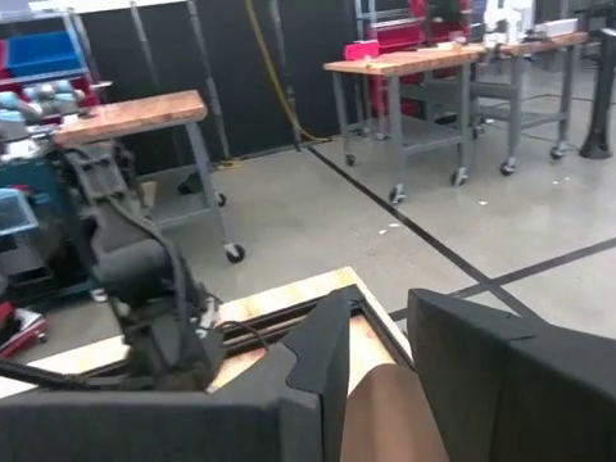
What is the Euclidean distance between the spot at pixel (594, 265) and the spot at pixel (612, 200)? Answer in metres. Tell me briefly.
It's about 0.86 metres.
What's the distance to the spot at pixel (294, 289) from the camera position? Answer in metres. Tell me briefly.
0.95 metres or so.
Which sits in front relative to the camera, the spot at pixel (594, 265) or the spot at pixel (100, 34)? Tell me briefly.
The closer one is the spot at pixel (594, 265).
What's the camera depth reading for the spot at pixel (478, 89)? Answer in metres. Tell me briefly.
The depth is 3.25 metres.
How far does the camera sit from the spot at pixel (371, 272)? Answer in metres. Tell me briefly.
2.34 metres.
